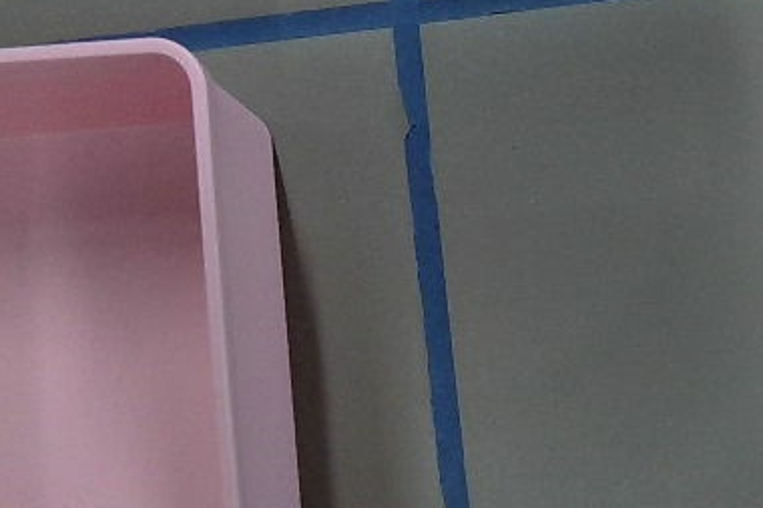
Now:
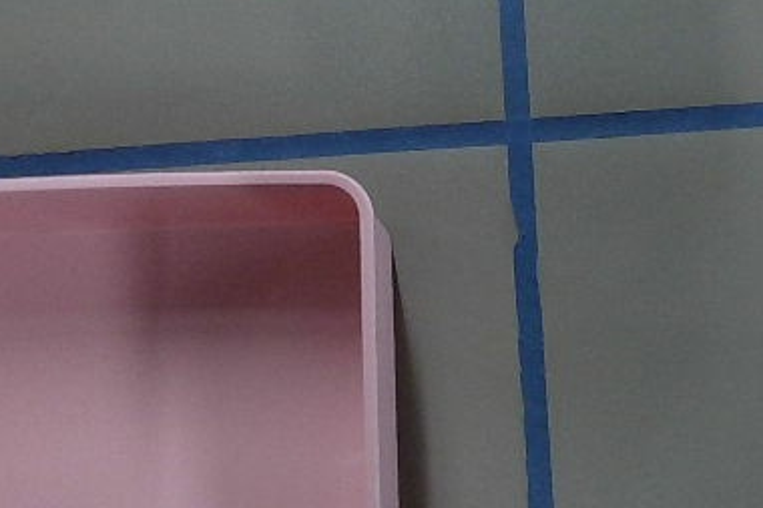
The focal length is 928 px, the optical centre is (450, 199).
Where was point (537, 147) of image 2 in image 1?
[424, 29]
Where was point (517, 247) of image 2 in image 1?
[408, 138]
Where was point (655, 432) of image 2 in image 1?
[563, 328]
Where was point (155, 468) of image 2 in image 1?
[33, 393]
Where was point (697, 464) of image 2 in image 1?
[609, 359]
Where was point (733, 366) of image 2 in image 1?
[644, 253]
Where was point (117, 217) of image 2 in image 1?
out of view
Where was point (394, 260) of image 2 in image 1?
[277, 158]
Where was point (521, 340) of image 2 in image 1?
[416, 237]
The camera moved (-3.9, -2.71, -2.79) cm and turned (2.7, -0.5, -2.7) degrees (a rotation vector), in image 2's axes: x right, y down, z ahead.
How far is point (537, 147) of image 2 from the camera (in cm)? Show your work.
In image 1: (424, 29)
Lens distortion: small
With the camera's turn undone = (424, 29) rotated by (-2.7, 0.5, 2.7) degrees = (439, 73)
Disparity in x = 439 - 537 = -98 px
Pixels from centre = 439 - 450 = -11 px
Depth = (focal length · move right - pixels from centre · move ahead) / disparity = (928 · (-3.9) - (-11) · (-2.79)) / (-98) = (-3619.2 - 30.69) / (-98) = -3649.89 / (-98) = 37.2 cm
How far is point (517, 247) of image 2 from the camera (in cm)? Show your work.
In image 1: (408, 138)
Lens distortion: small
With the camera's turn undone = (408, 138) rotated by (-2.7, 0.5, 2.7) degrees = (418, 180)
Disparity in x = 418 - 517 = -99 px
Pixels from centre = 418 - 450 = -32 px
Depth = (focal length · move right - pixels from centre · move ahead) / disparity = (928 · (-3.9) - (-32) · (-2.79)) / (-99) = (-3619.2 - 89.28) / (-99) = -3708.48 / (-99) = 37.5 cm
